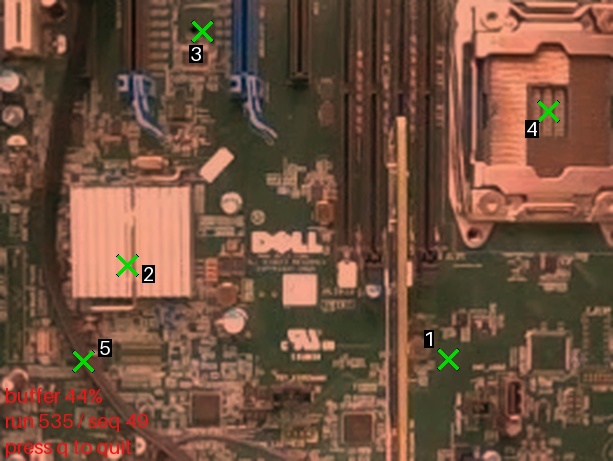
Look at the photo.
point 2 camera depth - 349mm.
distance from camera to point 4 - 351mm.
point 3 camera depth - 354mm.
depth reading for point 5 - 346mm.
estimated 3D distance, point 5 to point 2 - 39mm.
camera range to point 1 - 355mm.
